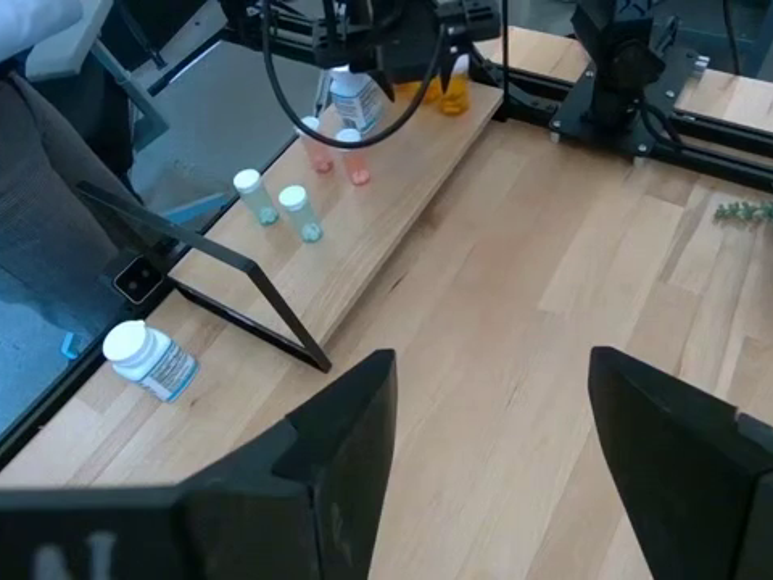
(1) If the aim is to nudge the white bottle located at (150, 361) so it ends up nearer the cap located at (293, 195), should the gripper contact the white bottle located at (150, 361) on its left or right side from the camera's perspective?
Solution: left
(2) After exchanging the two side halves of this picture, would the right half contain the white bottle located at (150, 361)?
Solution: yes
